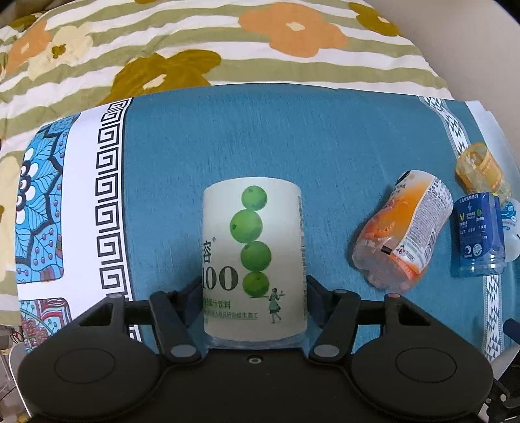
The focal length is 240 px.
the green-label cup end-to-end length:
7.8 cm
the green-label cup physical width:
5.1 cm
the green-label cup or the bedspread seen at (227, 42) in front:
the green-label cup
